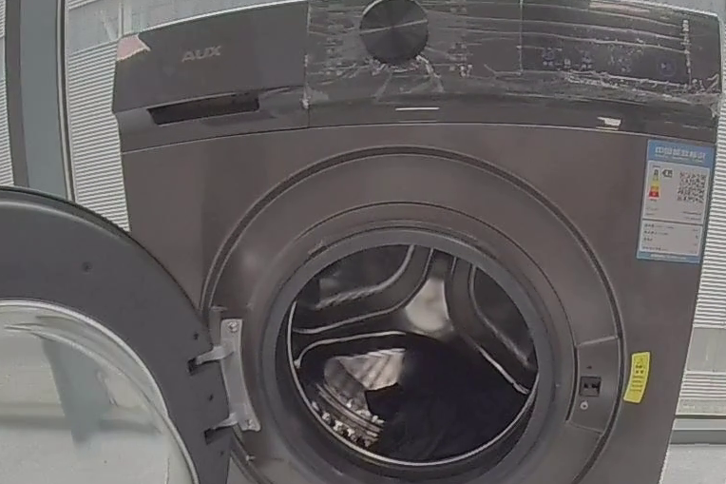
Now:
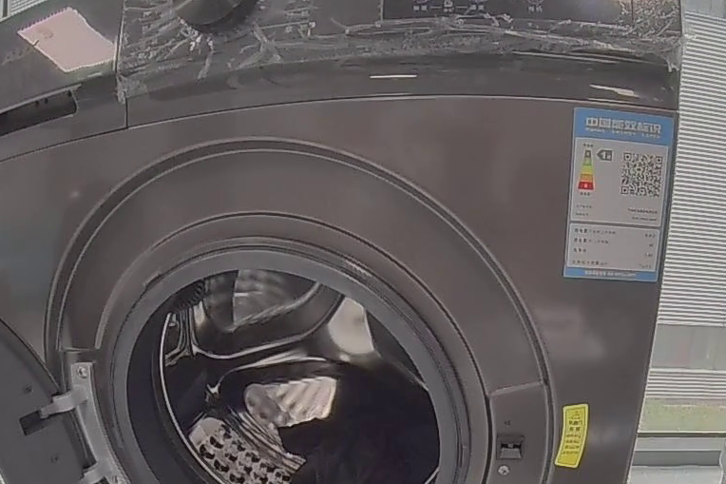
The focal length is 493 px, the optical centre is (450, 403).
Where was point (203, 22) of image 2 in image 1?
[385, 55]
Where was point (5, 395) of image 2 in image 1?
[178, 339]
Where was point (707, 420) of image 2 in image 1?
[717, 406]
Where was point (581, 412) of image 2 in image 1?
[645, 358]
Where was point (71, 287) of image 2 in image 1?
[233, 254]
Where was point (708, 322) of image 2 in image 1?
[712, 325]
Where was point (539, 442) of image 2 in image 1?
[612, 383]
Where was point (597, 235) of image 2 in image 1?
[660, 229]
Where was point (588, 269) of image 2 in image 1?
[654, 253]
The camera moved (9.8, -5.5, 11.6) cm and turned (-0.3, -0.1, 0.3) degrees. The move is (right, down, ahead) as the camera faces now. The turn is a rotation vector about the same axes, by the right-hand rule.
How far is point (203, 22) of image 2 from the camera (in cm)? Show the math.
Match in image 1: (385, 55)
Lens distortion: too large to triangulate
Depth by eye ≈ 24.5 cm
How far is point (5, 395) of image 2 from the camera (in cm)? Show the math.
Match in image 1: (178, 339)
Lens distortion: too large to triangulate
Depth by eye ≈ 31.0 cm
